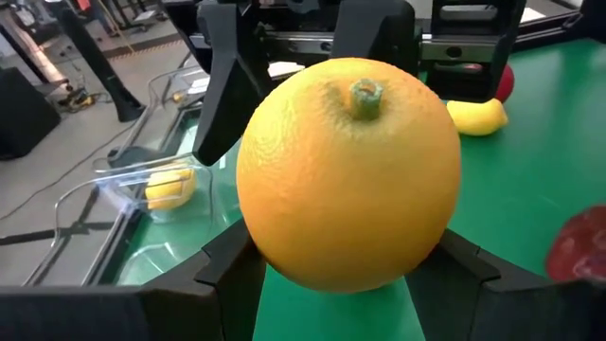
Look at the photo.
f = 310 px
[INFO] distance from fingertips to the orange-yellow fruit at pixel (x=350, y=155) (inches): 2.1
